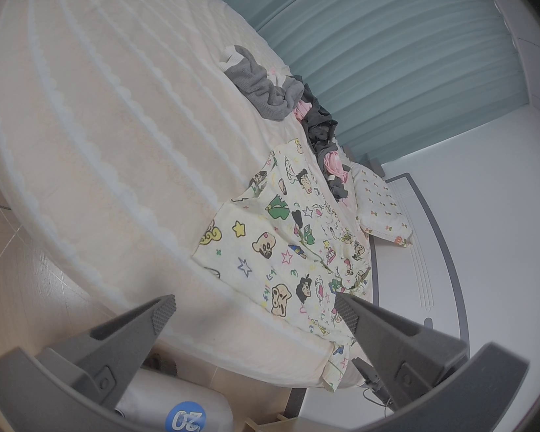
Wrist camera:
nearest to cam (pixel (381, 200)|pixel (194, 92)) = pixel (194, 92)
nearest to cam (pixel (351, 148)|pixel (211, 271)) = pixel (211, 271)
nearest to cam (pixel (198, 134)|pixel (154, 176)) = pixel (154, 176)
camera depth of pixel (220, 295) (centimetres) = 17.6
